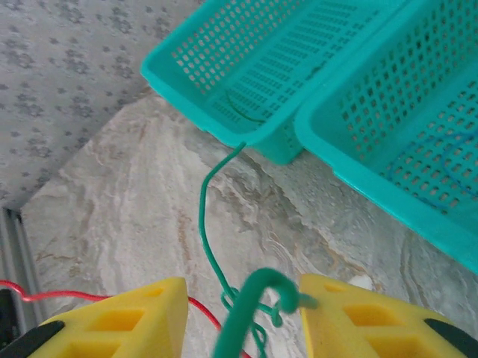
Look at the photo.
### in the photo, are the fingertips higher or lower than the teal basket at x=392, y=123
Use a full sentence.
In the photo, the fingertips appear lower than the teal basket at x=392, y=123.

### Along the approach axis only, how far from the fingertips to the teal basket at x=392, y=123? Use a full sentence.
The forward offset of the teal basket at x=392, y=123 from the gripper's fingertips along the approach axis is 21.4 centimeters.

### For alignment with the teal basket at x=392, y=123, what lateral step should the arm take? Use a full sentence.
Seen from the wrist camera, the teal basket at x=392, y=123 is offset from the fingertips by 15.1 centimeters right.

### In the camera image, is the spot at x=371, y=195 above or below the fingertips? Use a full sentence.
The spot at x=371, y=195 appears above the fingertips in the camera image.

